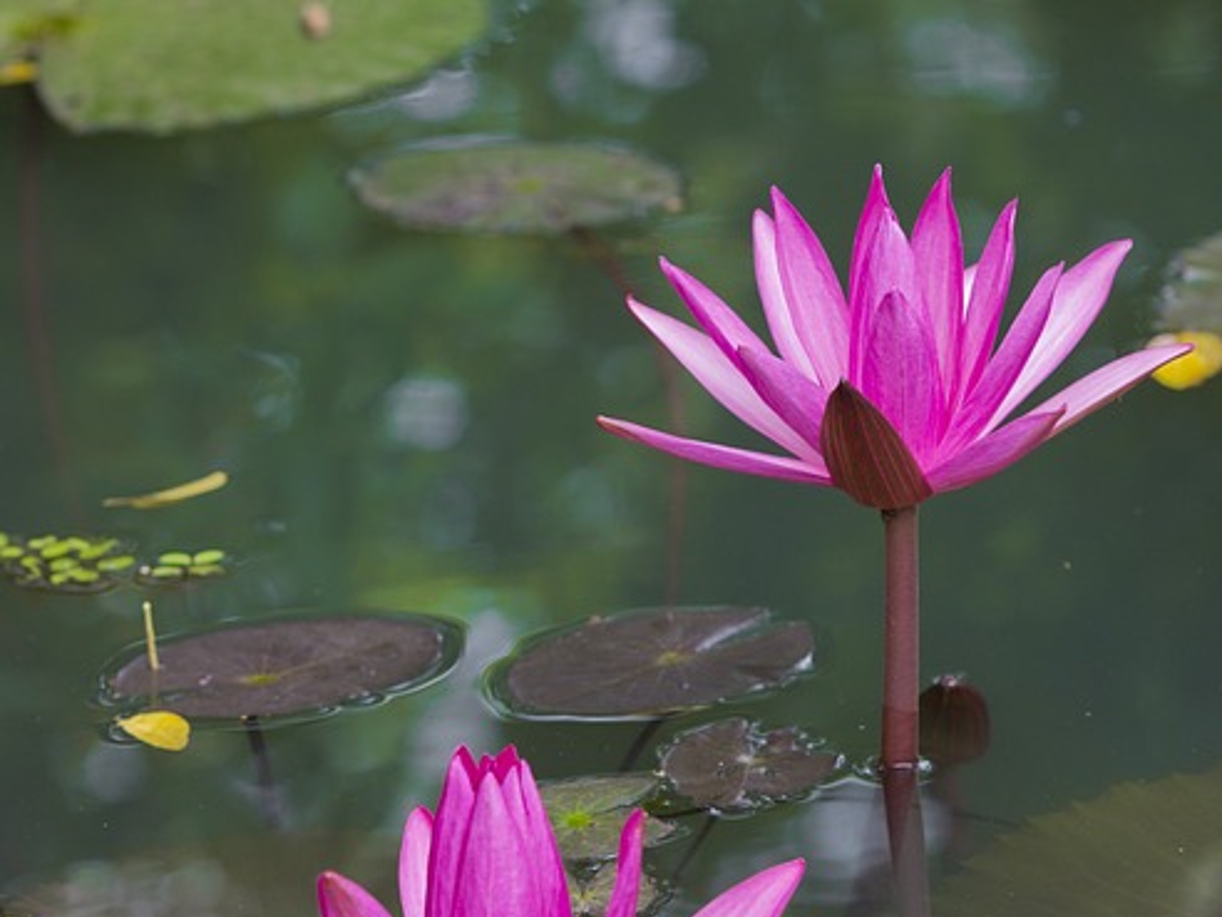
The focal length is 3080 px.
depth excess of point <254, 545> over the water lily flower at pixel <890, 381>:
213 mm
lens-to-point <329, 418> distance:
994 mm
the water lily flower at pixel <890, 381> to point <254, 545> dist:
282 mm
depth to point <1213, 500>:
898 mm
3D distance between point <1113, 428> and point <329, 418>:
252 mm
